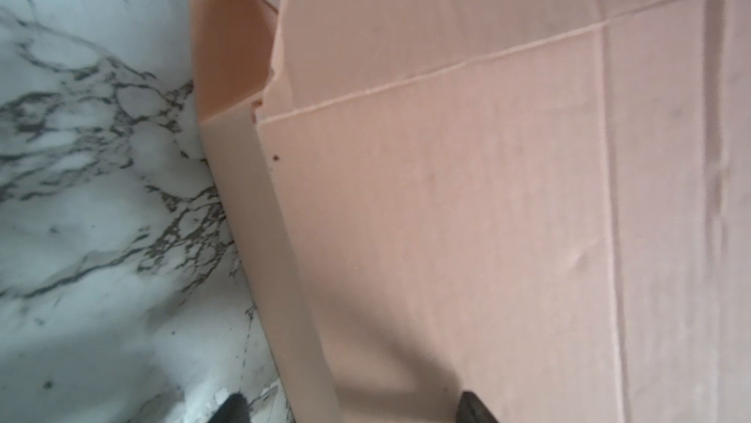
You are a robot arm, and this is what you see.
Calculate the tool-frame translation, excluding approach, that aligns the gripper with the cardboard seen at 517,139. 3.8 cm to the right; 6.6 cm up
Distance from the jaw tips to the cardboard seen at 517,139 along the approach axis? approximately 1.4 cm
